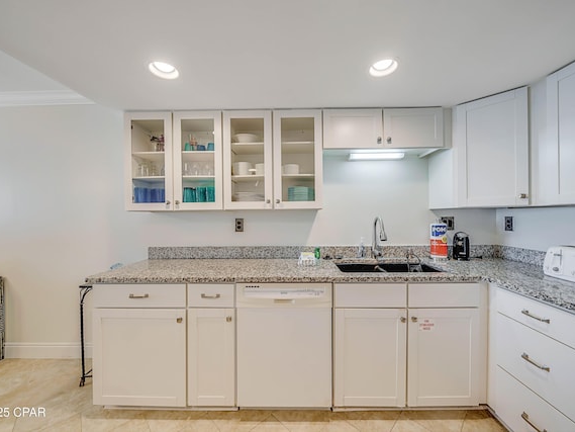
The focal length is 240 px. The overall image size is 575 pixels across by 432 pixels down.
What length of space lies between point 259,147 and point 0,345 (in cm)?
295

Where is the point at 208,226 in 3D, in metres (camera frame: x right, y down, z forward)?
(-0.72, 0.09, 2.28)

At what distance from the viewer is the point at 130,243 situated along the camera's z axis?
2.31 meters

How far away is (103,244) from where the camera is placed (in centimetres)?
232

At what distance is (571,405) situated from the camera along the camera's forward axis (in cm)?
102

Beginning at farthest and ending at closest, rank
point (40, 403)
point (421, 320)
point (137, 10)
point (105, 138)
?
point (105, 138)
point (40, 403)
point (421, 320)
point (137, 10)

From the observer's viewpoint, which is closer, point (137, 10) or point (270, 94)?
point (137, 10)

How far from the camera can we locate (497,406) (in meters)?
1.43

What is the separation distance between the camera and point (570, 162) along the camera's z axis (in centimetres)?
133

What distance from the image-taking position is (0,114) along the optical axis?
2348 mm

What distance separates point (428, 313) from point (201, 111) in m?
2.19

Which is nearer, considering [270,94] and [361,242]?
[270,94]

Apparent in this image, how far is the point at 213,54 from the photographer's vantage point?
1.32 m

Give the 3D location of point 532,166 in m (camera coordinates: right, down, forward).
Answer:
(1.63, -0.33, 1.57)

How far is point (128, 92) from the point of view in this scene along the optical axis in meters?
1.74

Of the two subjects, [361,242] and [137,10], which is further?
[361,242]

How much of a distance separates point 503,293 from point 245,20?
199 centimetres

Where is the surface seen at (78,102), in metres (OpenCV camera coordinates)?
(-1.91, -1.04, 2.31)

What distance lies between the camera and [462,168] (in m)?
1.82

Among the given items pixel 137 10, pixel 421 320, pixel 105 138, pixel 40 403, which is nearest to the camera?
pixel 137 10

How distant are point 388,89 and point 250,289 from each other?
5.31 feet

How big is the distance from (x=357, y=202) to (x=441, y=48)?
49.0 inches

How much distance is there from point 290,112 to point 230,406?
2102 mm
